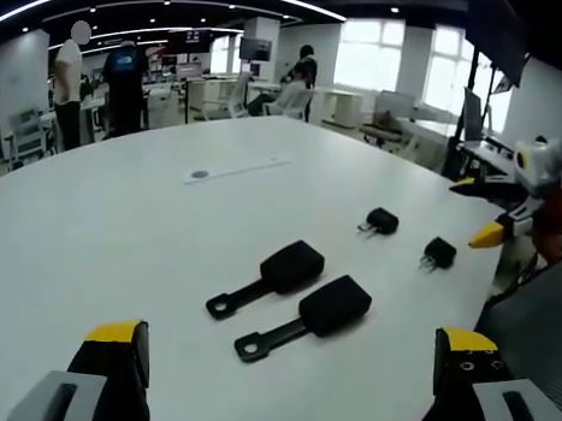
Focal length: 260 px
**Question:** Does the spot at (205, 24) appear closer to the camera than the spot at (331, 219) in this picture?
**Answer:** no

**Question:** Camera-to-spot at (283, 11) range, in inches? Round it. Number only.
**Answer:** 190

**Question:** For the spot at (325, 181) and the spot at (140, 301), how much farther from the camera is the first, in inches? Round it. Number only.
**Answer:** 14

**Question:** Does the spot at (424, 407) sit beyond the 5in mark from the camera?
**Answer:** yes

